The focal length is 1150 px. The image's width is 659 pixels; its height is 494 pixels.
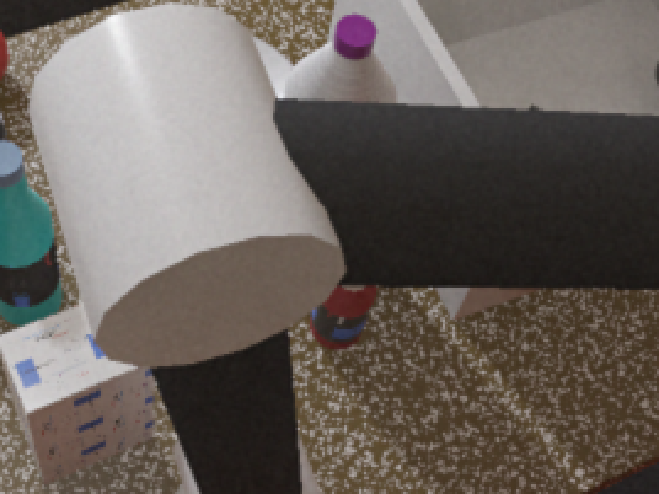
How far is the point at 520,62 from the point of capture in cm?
123.1

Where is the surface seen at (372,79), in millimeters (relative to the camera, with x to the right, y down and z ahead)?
(32, -124, 856)

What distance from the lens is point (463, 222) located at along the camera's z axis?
0.431 meters

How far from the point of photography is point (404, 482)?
998 mm

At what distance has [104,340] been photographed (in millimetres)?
404

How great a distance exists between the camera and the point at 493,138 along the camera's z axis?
1.442 ft

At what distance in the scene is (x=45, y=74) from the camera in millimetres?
422

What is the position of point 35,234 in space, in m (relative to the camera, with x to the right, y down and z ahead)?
(-0.231, -0.009, 0.896)

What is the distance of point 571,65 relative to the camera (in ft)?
4.062

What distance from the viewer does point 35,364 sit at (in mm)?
825
